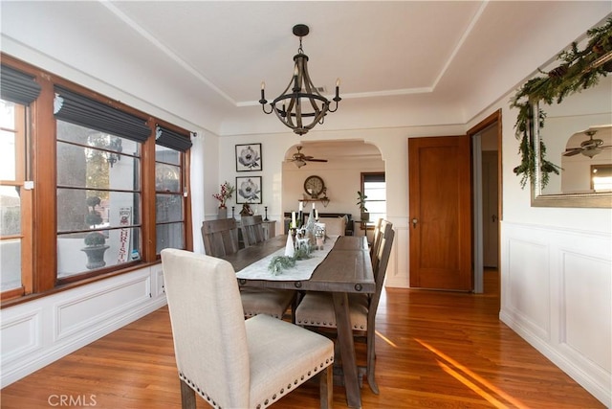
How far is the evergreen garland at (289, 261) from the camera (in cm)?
183.5
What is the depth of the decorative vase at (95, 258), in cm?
257.1
